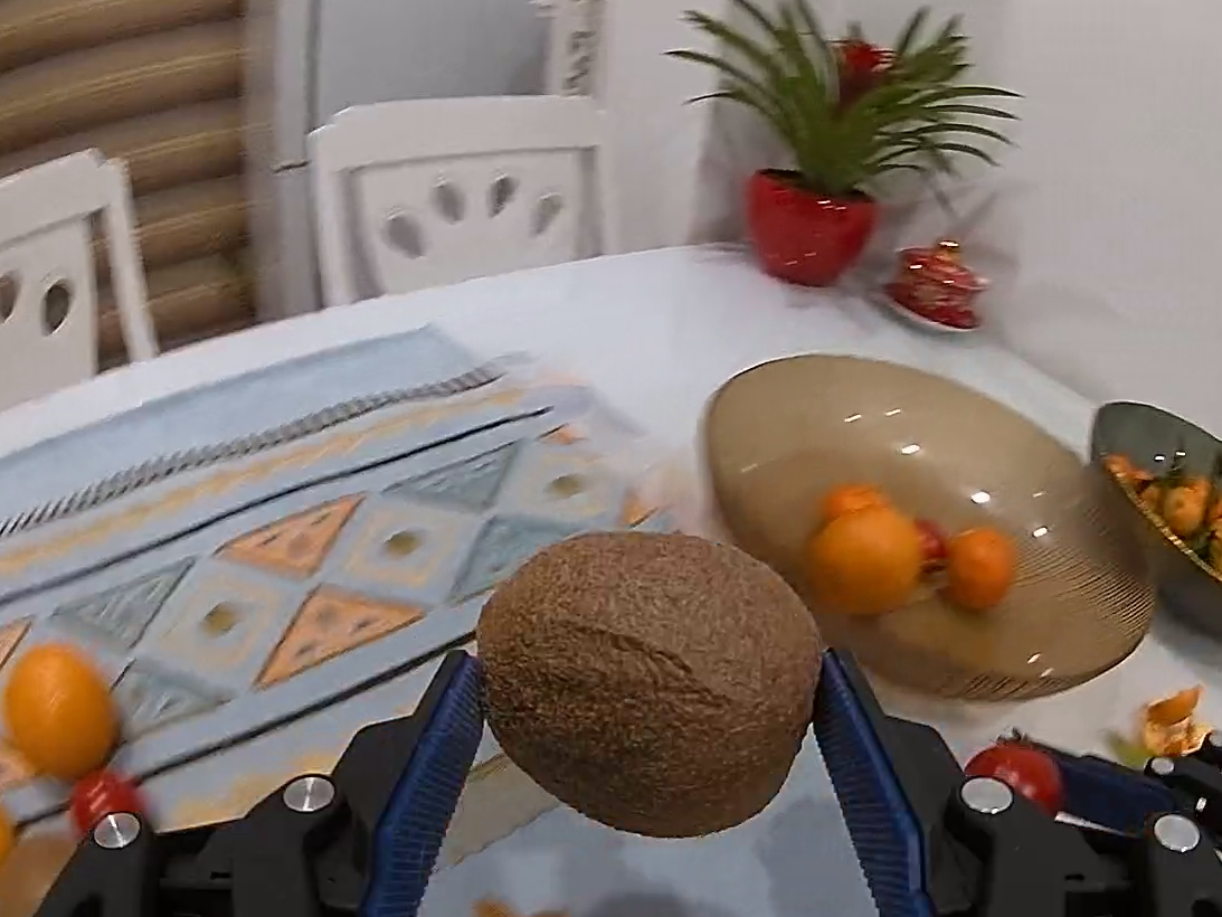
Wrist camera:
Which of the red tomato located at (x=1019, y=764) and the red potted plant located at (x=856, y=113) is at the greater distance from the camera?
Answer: The red potted plant.
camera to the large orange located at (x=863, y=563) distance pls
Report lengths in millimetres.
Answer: About 325 millimetres.
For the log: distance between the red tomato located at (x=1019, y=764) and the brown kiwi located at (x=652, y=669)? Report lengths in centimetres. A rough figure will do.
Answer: About 11 centimetres.
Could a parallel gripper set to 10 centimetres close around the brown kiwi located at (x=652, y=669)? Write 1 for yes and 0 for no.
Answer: 1
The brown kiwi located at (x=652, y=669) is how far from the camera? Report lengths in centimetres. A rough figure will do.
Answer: About 10 centimetres.
